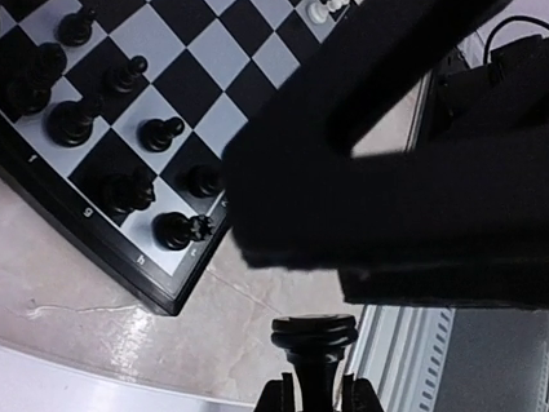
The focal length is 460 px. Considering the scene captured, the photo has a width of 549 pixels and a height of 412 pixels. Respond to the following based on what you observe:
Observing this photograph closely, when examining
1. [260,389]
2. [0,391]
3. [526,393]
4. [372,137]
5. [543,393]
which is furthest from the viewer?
[543,393]

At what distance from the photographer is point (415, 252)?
4.4 centimetres

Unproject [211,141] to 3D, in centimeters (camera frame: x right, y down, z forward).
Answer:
(-3.2, -3.3, 23.0)

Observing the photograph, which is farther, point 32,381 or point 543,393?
point 543,393

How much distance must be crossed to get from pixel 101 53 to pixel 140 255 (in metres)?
0.09

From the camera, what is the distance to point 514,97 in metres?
0.09

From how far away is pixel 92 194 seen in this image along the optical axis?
0.600ft

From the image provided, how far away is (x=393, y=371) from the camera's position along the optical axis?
1.091 feet

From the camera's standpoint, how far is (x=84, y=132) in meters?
0.17

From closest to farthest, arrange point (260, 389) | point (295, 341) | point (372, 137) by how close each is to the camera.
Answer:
1. point (295, 341)
2. point (260, 389)
3. point (372, 137)

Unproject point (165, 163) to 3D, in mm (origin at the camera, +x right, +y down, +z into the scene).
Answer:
(-51, -20, 210)

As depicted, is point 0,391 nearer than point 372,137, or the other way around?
point 0,391

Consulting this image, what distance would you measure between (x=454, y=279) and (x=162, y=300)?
6.43 inches

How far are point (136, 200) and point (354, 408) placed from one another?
0.402 feet

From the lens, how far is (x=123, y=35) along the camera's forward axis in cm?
20.0

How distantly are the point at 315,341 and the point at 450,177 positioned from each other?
5.1cm

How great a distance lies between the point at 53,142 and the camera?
0.567 feet

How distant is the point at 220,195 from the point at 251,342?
0.09 m

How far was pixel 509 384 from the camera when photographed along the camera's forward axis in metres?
0.49

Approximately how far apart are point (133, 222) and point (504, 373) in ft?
1.59

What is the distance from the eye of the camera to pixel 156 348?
0.21 m

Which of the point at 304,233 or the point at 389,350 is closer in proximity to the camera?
the point at 304,233

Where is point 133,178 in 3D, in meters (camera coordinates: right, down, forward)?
(-0.055, -0.010, 0.173)
